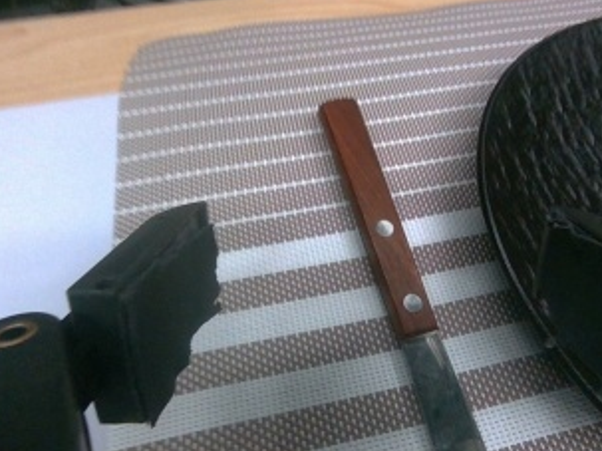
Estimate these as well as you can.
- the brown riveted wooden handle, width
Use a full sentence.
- The true width of the brown riveted wooden handle is 0.013 m.
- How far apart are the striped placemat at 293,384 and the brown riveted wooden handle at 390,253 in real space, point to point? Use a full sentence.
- The vector from the striped placemat at 293,384 to the brown riveted wooden handle at 390,253 has a length of 0.052 m.
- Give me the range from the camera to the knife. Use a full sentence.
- The knife has a depth from the camera of 0.123 m.
